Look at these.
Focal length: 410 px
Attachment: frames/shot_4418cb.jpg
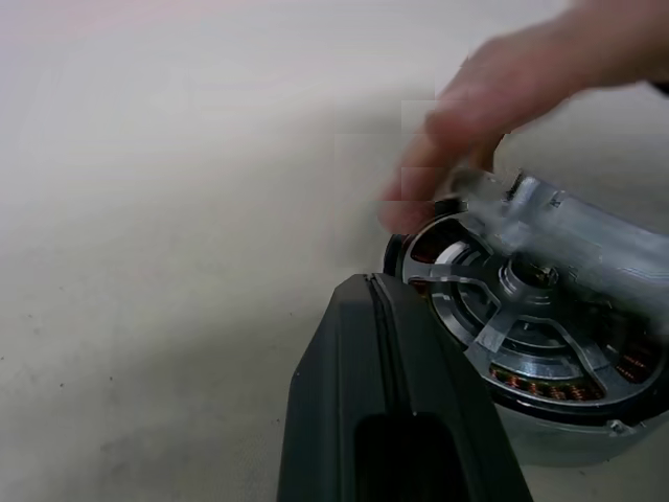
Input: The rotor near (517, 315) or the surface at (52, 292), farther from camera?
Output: The surface at (52, 292).
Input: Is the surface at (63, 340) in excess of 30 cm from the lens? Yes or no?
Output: No.
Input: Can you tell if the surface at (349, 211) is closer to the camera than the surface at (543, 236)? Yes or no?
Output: No.
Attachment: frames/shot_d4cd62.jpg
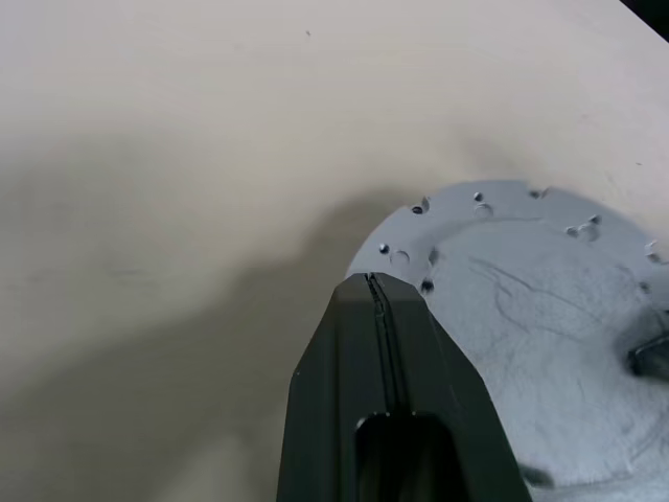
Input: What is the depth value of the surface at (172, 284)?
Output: 11.4 cm.
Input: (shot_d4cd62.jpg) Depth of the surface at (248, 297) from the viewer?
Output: 12.0 cm.
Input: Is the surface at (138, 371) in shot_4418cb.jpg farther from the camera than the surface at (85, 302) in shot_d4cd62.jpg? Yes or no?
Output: Yes.
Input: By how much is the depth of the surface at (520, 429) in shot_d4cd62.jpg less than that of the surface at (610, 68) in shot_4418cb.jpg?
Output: 2.2 cm.
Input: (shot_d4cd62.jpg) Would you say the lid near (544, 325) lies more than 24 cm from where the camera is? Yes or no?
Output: No.
